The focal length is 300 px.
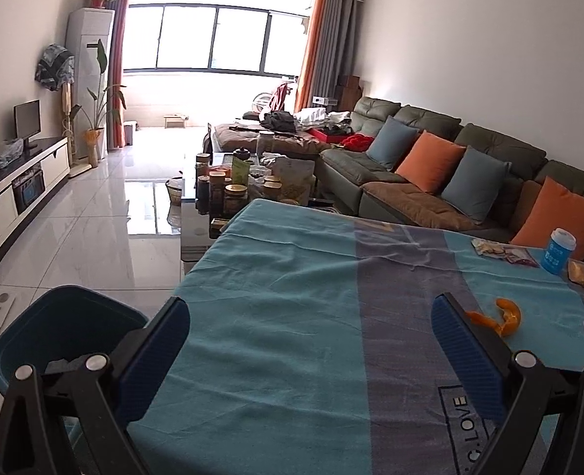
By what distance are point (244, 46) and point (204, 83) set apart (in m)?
0.925

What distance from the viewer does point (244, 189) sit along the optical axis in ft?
3.831

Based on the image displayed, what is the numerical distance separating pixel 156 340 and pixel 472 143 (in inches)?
85.66

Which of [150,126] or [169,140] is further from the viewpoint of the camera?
[150,126]

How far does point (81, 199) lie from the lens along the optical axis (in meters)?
2.024

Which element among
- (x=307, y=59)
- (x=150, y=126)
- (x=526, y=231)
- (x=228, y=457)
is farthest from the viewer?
(x=150, y=126)

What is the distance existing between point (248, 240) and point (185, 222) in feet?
2.714

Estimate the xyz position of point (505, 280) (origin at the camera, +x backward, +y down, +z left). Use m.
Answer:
(-0.395, 0.078, -0.343)

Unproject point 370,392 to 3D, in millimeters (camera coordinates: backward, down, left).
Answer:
(-225, 132, -64)

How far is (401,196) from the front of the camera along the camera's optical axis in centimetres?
165.2

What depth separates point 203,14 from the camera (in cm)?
381.6

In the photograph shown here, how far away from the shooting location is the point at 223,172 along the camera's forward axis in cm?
127.3

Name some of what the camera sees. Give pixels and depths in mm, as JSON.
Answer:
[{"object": "peel", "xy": [501, 317], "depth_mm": 316}, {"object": "sofa", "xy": [454, 169], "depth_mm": 1707}, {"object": "teal trash bin", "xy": [62, 329], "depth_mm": 315}, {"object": "cluttered coffee table", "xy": [254, 186], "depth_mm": 1212}]

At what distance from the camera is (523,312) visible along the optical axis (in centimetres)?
32.6

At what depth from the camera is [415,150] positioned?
1.980m

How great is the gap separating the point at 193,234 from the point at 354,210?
4.113 ft

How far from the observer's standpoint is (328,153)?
7.807ft

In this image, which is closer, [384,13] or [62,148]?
[62,148]
